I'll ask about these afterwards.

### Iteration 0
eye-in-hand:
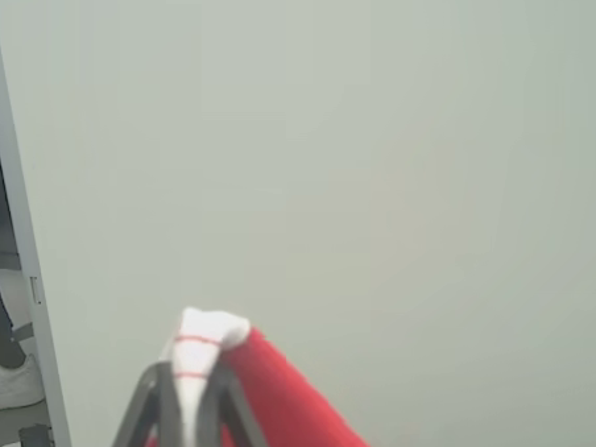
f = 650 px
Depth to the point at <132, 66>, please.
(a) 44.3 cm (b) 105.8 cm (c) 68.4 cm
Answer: (c) 68.4 cm
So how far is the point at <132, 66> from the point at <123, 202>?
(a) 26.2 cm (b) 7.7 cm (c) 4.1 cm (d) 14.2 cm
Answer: (d) 14.2 cm
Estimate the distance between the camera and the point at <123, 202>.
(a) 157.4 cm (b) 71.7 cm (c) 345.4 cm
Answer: (b) 71.7 cm

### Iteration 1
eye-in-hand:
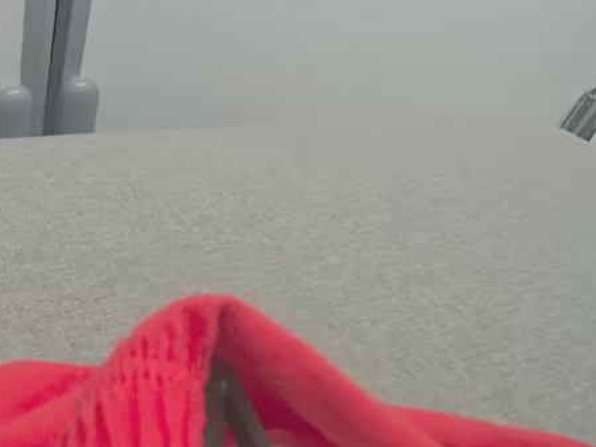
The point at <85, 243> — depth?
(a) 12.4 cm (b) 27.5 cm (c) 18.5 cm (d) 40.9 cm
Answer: (b) 27.5 cm
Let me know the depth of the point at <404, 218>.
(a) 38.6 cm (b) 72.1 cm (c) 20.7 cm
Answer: (a) 38.6 cm
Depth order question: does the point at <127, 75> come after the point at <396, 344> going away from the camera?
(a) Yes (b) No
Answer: (a) Yes
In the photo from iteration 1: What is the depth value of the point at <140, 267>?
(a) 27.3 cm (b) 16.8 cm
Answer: (a) 27.3 cm
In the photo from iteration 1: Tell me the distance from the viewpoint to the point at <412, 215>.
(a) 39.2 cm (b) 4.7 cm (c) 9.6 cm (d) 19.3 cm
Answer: (a) 39.2 cm

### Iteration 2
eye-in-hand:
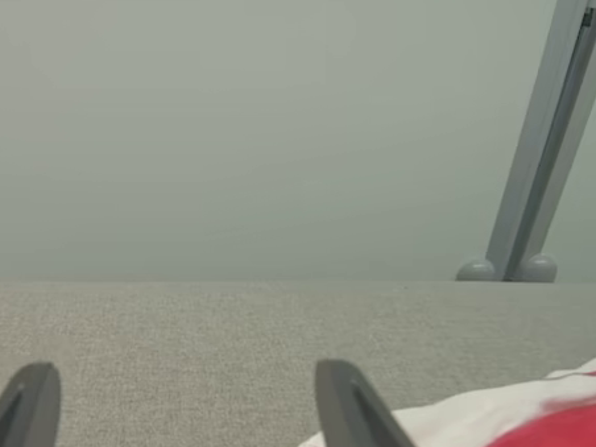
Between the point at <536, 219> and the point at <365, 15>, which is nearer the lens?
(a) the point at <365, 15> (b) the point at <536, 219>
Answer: (a) the point at <365, 15>
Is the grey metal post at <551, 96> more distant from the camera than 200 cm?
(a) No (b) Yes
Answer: (a) No
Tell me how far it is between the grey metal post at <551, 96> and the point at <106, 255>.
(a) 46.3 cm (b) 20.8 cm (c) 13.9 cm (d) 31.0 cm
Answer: (a) 46.3 cm
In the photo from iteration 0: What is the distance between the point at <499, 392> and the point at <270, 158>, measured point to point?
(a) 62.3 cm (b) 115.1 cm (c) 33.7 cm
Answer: (c) 33.7 cm

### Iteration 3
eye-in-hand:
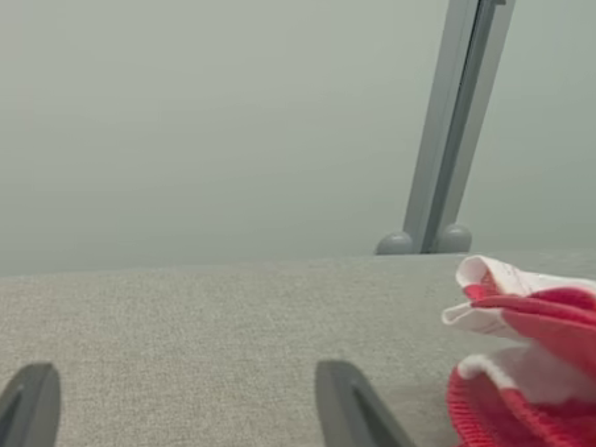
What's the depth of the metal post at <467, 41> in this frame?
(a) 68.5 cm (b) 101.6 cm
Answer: (a) 68.5 cm
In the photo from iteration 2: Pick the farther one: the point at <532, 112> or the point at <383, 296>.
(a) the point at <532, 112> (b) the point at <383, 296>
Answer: (a) the point at <532, 112>
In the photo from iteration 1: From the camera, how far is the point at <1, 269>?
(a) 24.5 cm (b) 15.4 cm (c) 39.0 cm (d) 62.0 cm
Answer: (a) 24.5 cm
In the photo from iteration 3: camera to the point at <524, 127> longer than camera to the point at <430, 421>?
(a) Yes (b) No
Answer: (a) Yes
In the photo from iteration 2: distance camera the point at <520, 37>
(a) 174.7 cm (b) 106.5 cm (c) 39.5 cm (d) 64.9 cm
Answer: (d) 64.9 cm
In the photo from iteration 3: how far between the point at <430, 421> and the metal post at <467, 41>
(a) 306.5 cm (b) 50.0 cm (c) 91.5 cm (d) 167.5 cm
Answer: (b) 50.0 cm
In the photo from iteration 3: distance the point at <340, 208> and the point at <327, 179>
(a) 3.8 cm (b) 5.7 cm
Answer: (a) 3.8 cm
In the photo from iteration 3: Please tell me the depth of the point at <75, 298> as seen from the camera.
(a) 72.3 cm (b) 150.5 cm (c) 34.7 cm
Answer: (c) 34.7 cm
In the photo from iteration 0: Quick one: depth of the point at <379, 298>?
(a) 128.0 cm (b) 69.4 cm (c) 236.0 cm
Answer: (b) 69.4 cm
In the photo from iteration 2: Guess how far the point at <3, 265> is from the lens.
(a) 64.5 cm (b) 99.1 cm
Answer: (a) 64.5 cm
